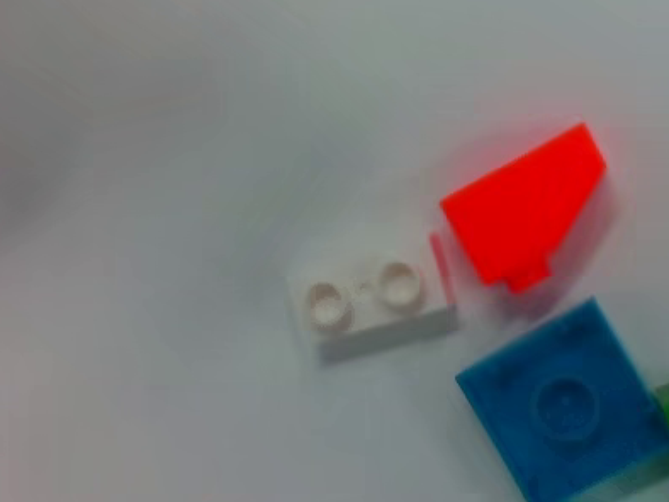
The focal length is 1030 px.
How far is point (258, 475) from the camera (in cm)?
22.2
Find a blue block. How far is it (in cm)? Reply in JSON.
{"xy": [561, 401], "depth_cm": 20.1}
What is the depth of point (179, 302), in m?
0.223
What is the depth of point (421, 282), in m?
0.202
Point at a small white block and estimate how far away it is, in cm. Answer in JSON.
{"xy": [376, 295], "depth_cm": 20.5}
